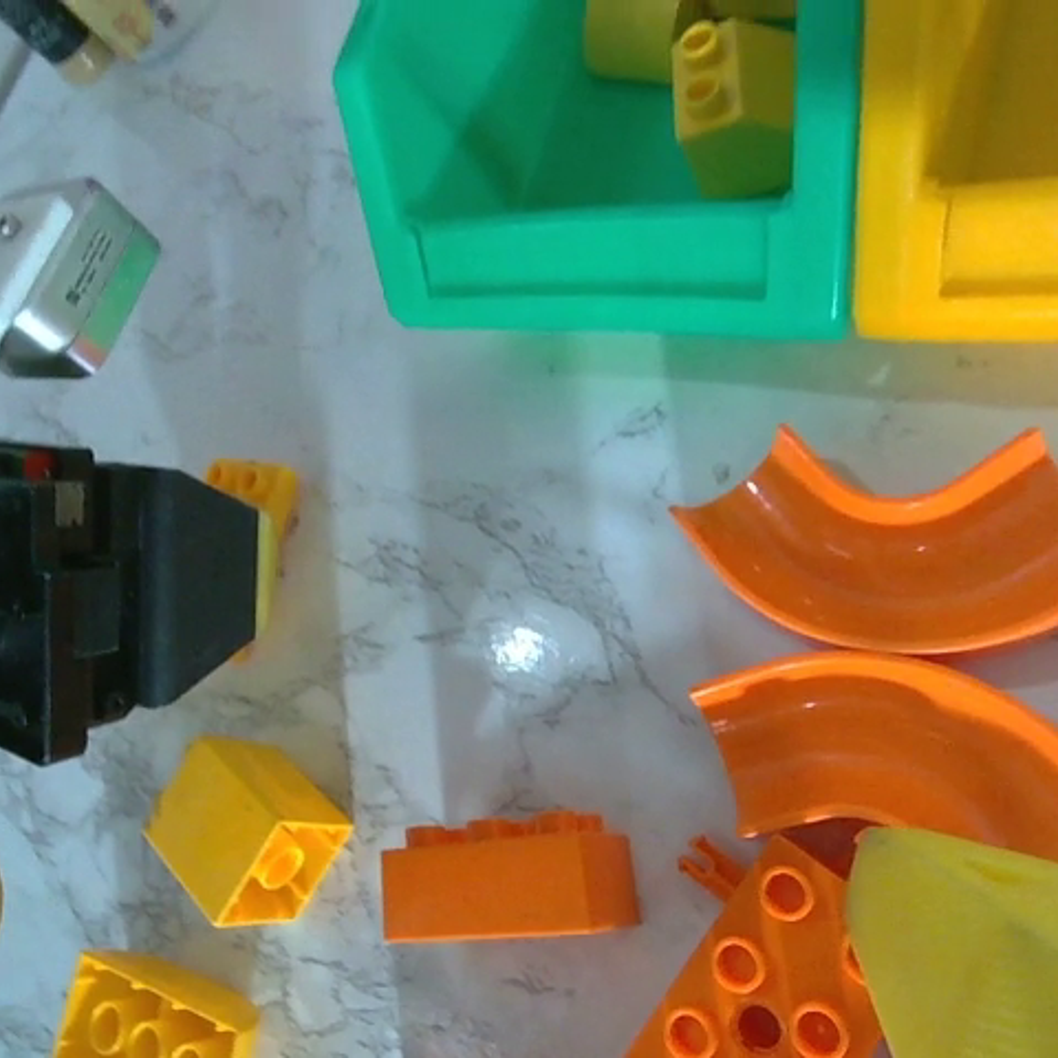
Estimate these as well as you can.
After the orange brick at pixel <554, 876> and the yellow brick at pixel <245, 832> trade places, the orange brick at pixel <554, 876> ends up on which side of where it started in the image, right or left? Left.
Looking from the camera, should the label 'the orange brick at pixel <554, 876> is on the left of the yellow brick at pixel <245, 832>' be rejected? Yes.
